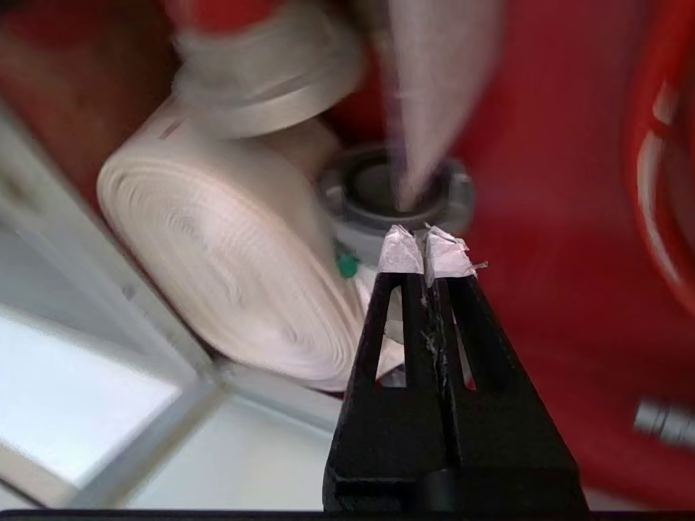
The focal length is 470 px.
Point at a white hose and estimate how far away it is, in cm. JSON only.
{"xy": [207, 201], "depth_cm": 28.5}
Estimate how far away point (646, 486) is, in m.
0.39
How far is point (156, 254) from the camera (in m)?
0.36
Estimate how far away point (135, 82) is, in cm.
35.8
